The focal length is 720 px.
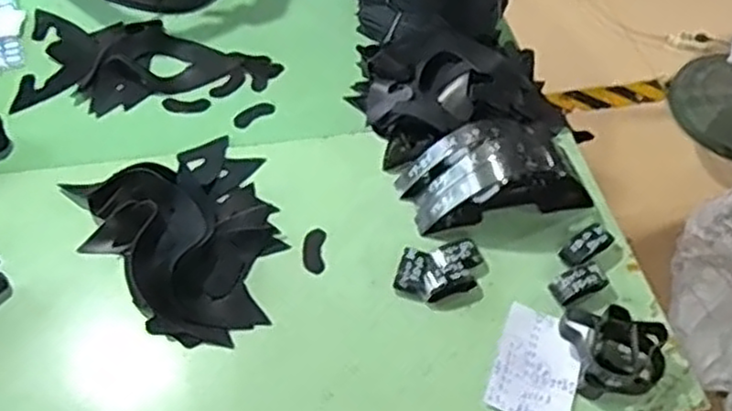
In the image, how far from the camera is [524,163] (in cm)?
94.8

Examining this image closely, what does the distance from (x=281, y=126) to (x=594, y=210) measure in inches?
19.23

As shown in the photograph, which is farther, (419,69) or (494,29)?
(494,29)

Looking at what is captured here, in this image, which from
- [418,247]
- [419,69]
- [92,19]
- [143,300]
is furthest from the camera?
[92,19]

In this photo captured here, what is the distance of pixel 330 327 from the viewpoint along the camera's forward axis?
0.911m

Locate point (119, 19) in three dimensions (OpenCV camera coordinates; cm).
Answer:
(-42.2, -31.5, 121.9)

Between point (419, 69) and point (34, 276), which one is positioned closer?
point (34, 276)

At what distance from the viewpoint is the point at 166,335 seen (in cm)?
87.1

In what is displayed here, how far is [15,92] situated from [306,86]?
0.453m

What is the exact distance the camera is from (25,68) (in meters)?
1.129

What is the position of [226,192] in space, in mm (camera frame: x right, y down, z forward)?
(-203, -18, 1027)

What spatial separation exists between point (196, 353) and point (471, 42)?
608 millimetres

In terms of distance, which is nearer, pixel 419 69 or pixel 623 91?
pixel 419 69

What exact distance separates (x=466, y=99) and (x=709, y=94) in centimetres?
143.4

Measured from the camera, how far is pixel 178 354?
2.834 feet

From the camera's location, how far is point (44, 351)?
2.738 feet

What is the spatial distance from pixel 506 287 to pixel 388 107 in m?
0.339

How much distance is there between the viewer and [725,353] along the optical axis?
1666mm

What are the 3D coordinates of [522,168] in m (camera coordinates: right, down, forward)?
(0.204, -0.047, 0.950)

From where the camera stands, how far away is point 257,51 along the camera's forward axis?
1.236 meters

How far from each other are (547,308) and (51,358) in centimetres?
62.9

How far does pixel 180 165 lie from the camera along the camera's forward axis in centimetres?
102.2

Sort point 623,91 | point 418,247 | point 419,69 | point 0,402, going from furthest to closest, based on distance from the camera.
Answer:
point 623,91 → point 419,69 → point 418,247 → point 0,402
